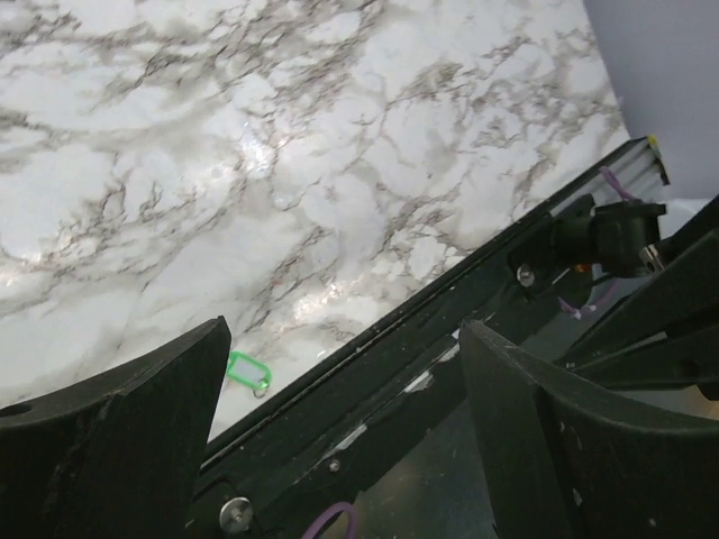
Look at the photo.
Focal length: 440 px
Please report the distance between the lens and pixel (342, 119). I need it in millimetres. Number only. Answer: 459
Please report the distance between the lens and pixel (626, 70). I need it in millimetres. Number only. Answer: 699
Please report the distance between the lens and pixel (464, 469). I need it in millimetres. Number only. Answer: 519
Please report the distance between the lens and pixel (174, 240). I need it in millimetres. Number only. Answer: 376
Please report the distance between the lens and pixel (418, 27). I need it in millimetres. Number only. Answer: 513
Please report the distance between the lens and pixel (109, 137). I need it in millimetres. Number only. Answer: 355
